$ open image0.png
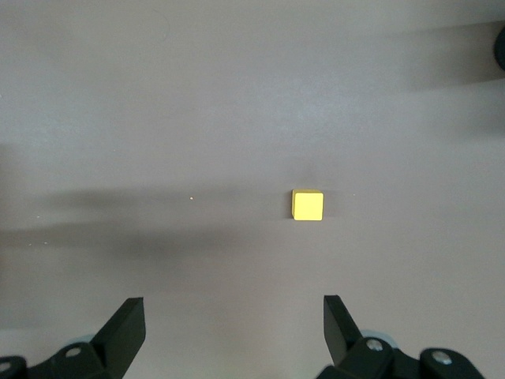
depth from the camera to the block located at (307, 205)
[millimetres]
549 mm
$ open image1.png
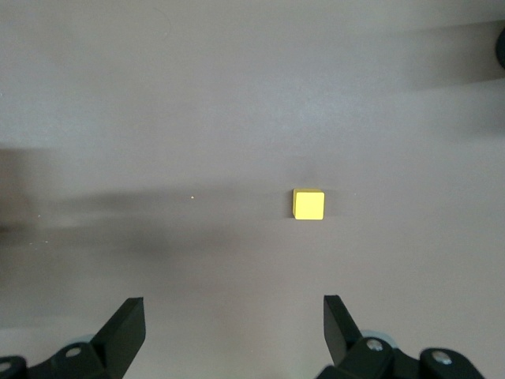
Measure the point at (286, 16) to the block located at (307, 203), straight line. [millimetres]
334 mm
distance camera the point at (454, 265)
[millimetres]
600 mm
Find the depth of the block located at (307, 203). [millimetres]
549 mm
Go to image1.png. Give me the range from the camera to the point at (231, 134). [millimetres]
573 mm
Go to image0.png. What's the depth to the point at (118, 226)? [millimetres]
611 mm
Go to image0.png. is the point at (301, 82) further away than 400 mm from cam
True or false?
true
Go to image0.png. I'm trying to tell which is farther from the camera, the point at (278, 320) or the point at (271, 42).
the point at (278, 320)
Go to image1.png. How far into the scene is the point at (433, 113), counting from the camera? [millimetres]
554 mm
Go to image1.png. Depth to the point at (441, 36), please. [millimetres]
531 mm
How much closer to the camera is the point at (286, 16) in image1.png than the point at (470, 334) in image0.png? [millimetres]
88 mm
